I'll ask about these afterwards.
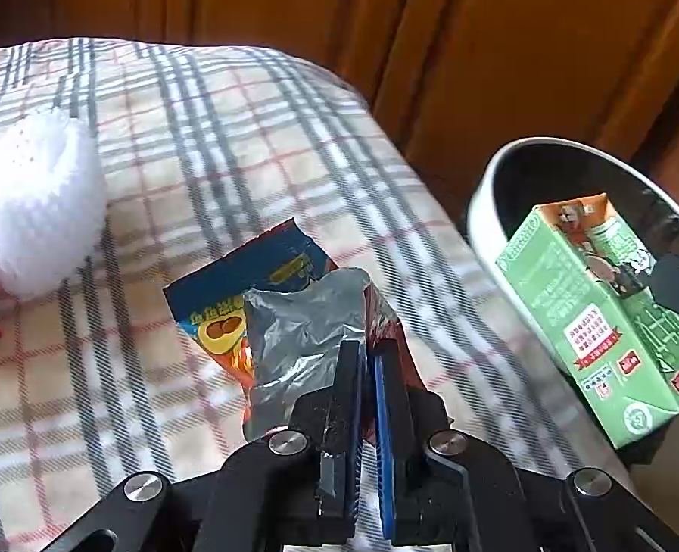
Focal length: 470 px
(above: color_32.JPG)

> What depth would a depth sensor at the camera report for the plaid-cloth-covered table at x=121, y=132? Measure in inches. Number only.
10.2
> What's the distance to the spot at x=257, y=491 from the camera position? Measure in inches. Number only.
2.7
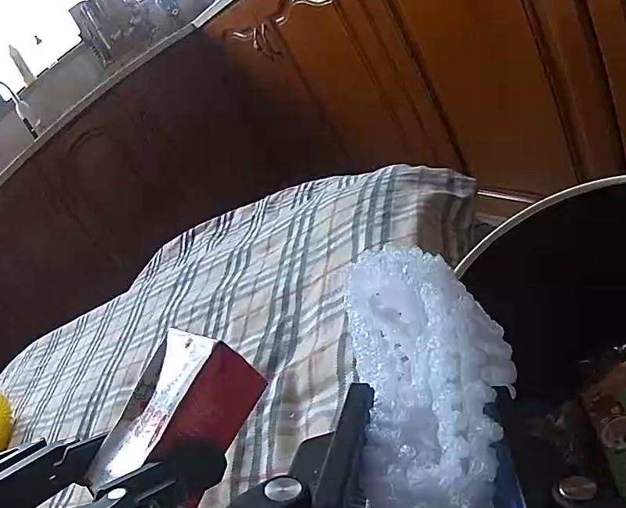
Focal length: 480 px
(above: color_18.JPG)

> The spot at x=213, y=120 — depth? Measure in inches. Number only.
65.1
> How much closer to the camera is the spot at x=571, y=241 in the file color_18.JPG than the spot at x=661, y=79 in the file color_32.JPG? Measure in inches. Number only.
11.0
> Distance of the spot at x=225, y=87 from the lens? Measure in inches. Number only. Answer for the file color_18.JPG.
64.7
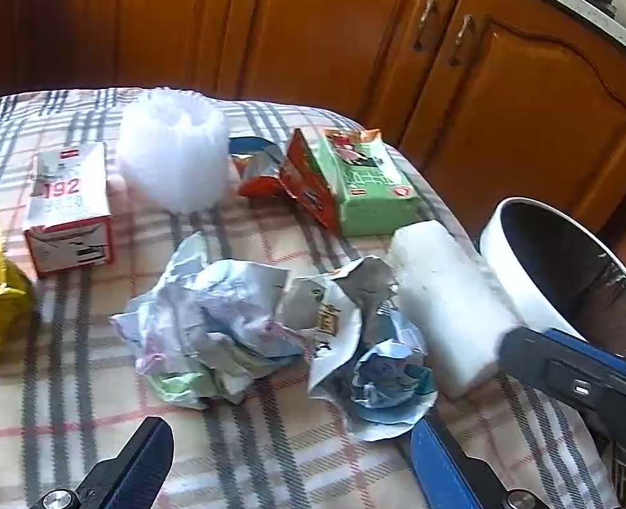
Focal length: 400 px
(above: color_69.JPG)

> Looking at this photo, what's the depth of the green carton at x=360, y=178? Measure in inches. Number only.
9.9
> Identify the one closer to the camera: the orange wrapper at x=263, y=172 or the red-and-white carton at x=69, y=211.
red-and-white carton
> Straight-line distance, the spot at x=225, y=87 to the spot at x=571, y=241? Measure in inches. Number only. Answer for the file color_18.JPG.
62.1
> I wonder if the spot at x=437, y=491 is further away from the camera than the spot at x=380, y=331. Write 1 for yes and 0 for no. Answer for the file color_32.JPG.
0
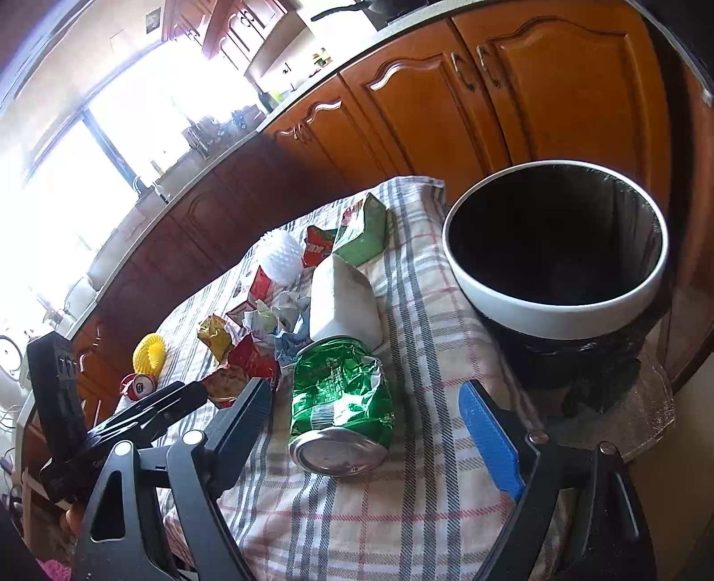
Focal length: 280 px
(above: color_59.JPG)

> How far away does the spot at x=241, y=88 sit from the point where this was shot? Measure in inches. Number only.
62.6
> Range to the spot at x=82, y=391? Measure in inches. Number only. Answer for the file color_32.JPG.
6.6
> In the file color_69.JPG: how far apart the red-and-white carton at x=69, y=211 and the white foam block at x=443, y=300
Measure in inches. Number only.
7.2
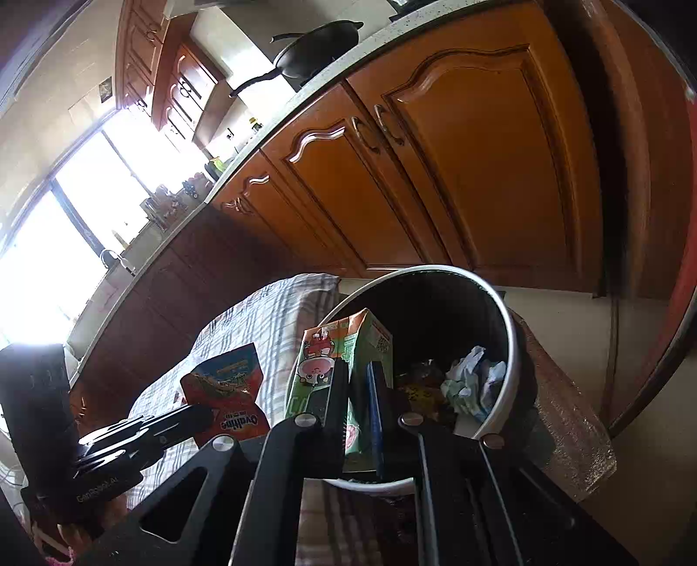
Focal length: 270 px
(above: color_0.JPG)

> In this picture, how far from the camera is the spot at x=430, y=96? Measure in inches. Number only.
15.7
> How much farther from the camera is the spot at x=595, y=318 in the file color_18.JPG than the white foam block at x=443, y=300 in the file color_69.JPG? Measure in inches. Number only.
4.3
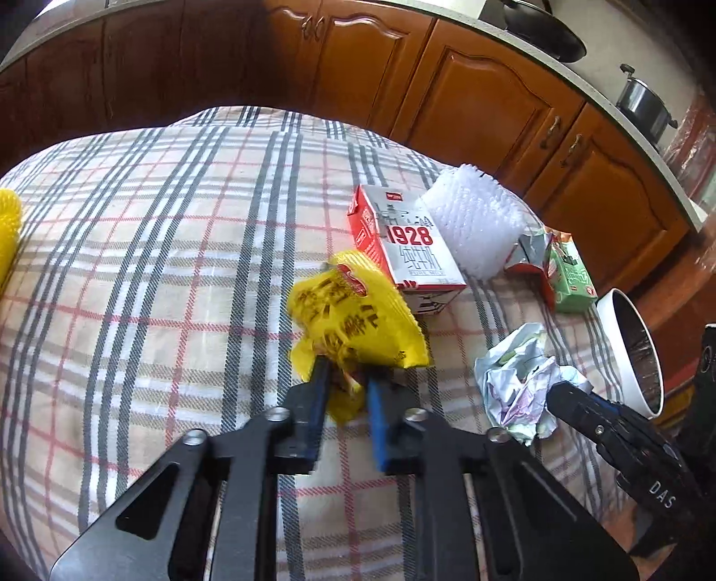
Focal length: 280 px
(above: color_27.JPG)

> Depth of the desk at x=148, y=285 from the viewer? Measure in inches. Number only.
5.0
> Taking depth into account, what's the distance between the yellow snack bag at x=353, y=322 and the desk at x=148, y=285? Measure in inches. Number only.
4.6
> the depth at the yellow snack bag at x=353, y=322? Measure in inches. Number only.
3.9
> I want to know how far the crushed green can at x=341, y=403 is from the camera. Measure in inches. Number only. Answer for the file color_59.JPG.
5.9
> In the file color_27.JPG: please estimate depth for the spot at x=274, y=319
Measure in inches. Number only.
5.4
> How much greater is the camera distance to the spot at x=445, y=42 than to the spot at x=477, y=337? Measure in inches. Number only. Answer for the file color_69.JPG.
18.8
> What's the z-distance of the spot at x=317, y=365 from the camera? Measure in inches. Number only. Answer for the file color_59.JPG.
6.9
